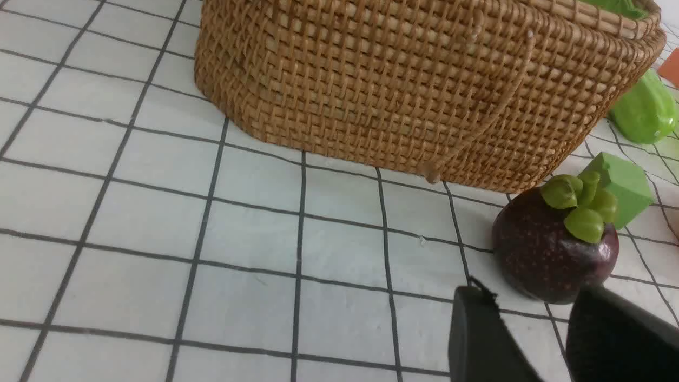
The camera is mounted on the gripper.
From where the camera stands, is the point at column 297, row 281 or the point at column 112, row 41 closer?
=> the point at column 297, row 281
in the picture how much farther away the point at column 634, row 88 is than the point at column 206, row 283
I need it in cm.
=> 23.5 cm
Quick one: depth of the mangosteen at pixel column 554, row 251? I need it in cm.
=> 24.4 cm
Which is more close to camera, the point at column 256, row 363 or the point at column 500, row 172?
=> the point at column 256, row 363
